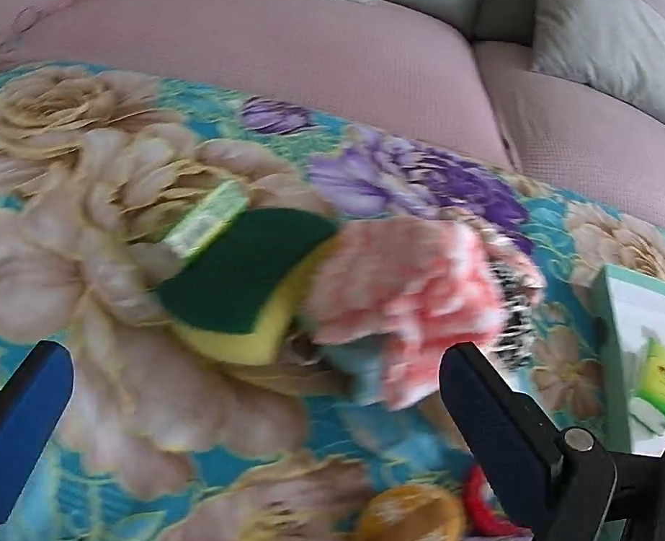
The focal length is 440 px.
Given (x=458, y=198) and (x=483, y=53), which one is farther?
(x=483, y=53)

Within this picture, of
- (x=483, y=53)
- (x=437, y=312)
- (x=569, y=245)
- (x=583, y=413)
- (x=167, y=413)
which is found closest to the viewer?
(x=437, y=312)

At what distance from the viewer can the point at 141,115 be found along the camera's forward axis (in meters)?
0.363

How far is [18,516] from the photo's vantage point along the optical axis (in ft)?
0.502

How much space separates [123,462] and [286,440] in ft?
0.281

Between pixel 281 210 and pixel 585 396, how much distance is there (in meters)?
0.252

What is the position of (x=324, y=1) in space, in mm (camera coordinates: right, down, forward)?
(2, -462, 666)

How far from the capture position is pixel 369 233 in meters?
0.225

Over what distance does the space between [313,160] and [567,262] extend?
24.5 centimetres

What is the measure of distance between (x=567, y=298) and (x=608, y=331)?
5.0cm

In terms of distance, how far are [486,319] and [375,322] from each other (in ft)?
0.160

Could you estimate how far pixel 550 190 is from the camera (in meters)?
0.434

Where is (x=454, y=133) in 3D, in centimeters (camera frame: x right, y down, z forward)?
(14.6, -15.4, 48.4)

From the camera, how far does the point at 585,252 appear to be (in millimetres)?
372

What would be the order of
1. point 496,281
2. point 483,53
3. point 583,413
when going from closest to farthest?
point 496,281, point 583,413, point 483,53

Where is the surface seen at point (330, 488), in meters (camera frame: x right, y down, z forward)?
(0.003, 0.113, 0.211)

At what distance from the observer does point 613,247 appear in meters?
0.388

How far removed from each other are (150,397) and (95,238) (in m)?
0.121

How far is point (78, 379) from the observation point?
0.213m

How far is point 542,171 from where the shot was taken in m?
0.504

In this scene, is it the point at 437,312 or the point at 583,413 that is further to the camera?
the point at 583,413

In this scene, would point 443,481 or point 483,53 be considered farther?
point 483,53

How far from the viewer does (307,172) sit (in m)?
0.361
